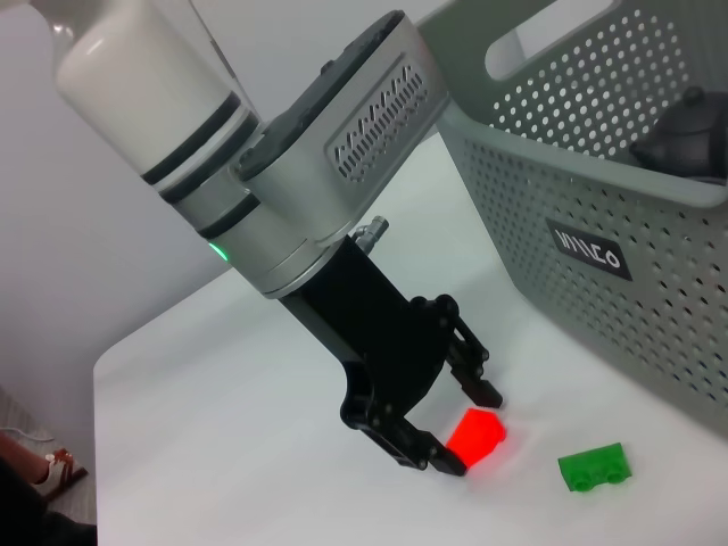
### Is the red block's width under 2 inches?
Yes

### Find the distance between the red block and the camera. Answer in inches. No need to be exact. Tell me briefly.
15 inches from the camera.

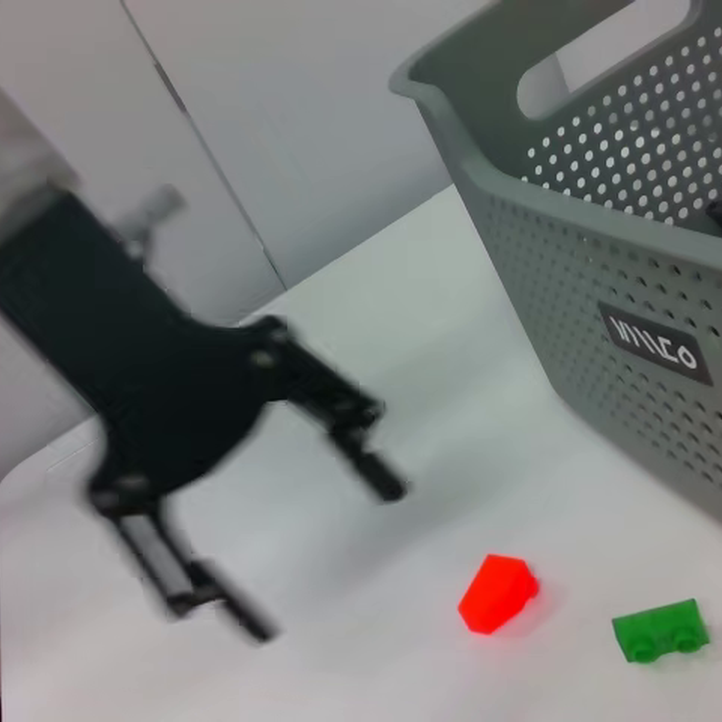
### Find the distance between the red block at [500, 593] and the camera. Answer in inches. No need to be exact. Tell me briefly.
15 inches from the camera.

